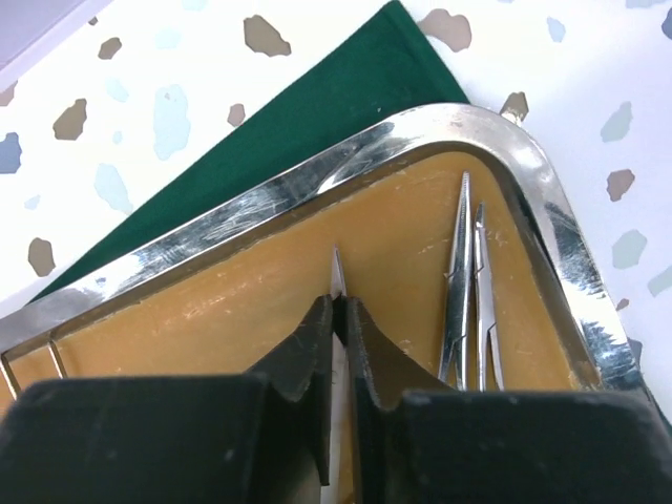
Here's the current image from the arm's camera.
What's the spatial distance between the point at <331, 232> and the thin pointed silver instrument @ <337, 268>?
13 millimeters

What depth does the camera see the tray @ <263, 210> at?
142 millimeters

Guess how far the thin pointed silver instrument @ <337, 268> is from the lens.
148 millimeters

camera to the point at <528, 59> distance pls
137 millimeters

Checking: how far is the point at <466, 192> from my camera right now?
139 millimeters

